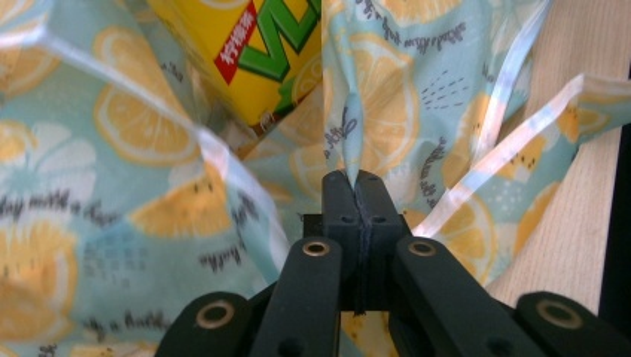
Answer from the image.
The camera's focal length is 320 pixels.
carton in frame - Yep.
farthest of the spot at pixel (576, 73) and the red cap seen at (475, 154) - Not in frame.
